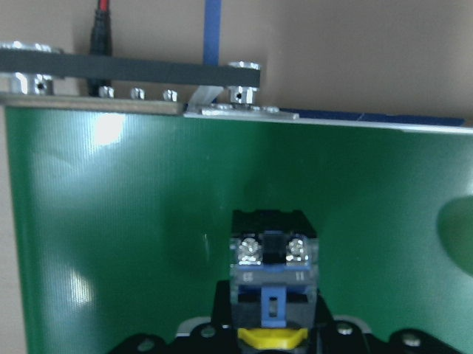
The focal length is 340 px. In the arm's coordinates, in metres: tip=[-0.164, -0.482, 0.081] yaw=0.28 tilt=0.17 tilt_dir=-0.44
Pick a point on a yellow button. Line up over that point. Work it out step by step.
Yellow button: at (261, 338)
Spot straight below the gripper: (257, 278)
Error right in the picture ≈ -0.009 m
Error up in the picture ≈ 0.010 m (measured in the arm's xy plane; from this camera angle, the point appears below the landing spot)
Picture right, in the arm's axes = (cos(yaw), sin(yaw)) = (cos(0.28), sin(0.28)) = (0.961, 0.276)
Picture up, in the arm's axes = (-sin(yaw), cos(yaw)) = (-0.276, 0.961)
Move = error right × picture right + error up × picture up = -0.009 × (0.961, 0.276) + 0.010 × (-0.276, 0.961) = (-0.011, 0.007) m
New position = tip + move = (-0.164, -0.482) + (-0.011, 0.007) = (-0.175, -0.475) m
Length of the move = √((-0.011)² + 0.007²) = 0.013 m
Lined up already (within 0.02 m)? 0.013 < 0.02, so yes
